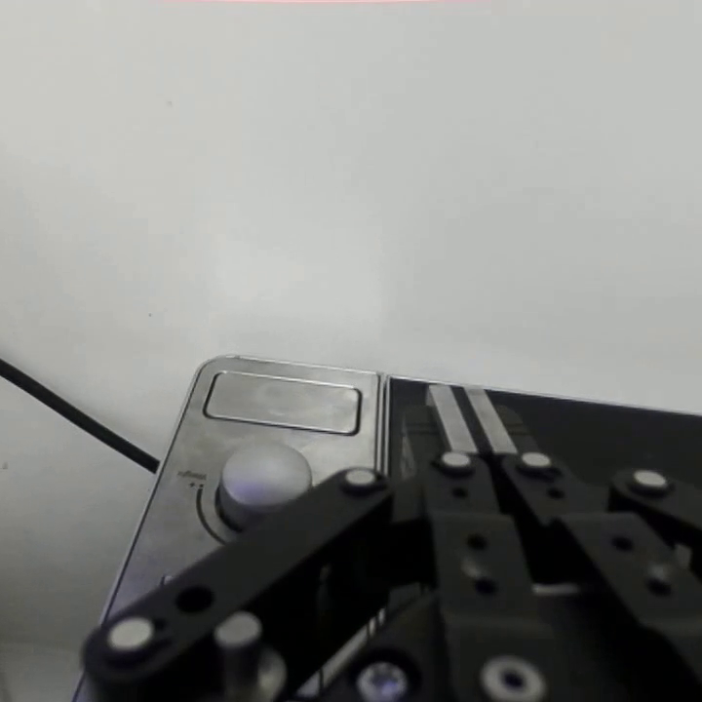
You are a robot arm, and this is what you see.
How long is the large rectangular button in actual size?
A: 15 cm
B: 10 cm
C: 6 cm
C

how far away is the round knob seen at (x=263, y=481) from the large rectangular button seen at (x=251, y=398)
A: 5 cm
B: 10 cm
A

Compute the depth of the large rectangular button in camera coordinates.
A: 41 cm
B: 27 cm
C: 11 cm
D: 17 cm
B

